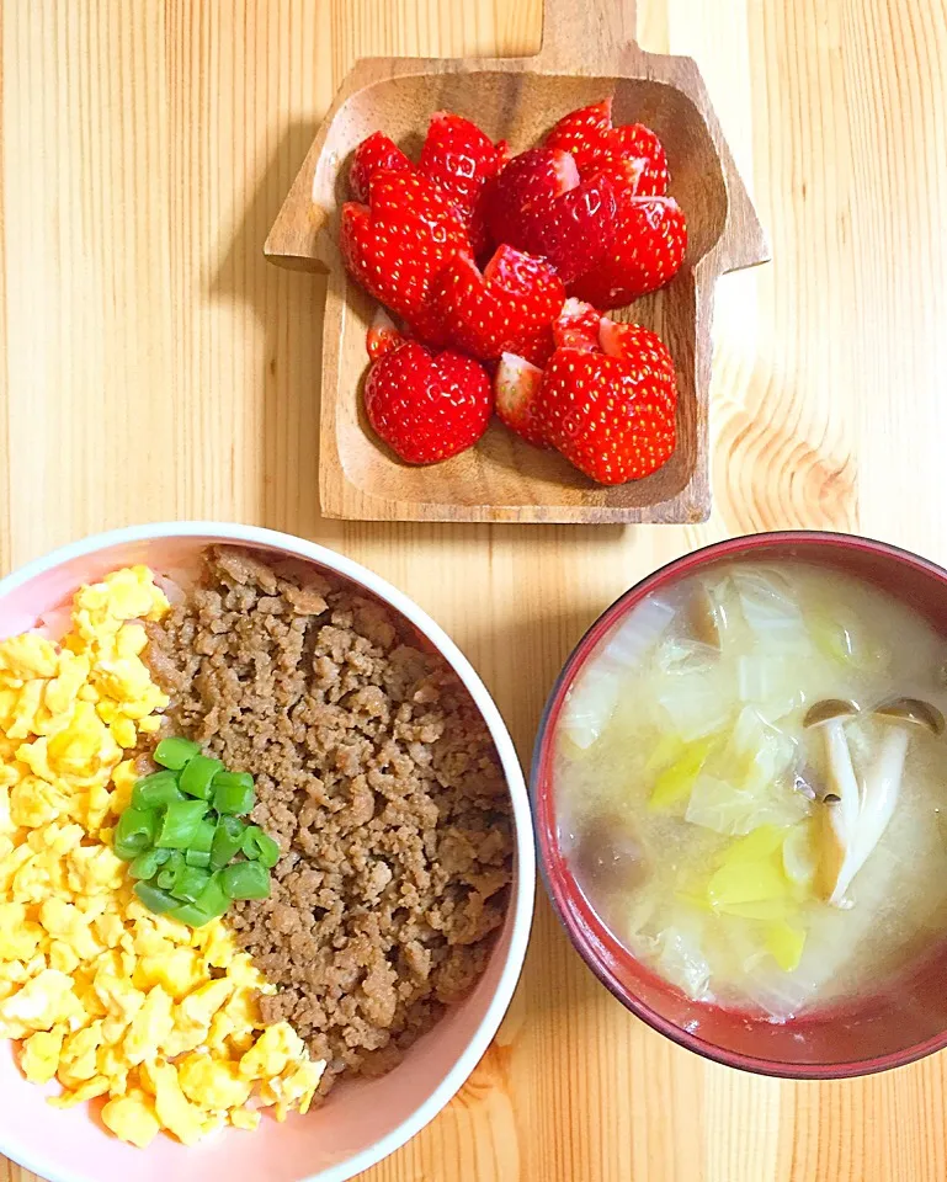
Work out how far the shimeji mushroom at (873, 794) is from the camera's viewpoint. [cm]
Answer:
31.9 centimetres
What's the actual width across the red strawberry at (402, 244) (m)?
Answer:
0.028 metres
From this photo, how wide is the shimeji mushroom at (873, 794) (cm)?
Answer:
2.6 centimetres
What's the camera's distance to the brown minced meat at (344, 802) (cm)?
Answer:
32.2 centimetres
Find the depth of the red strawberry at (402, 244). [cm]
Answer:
33.5 centimetres
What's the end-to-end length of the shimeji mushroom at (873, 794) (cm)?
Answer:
4.6 centimetres
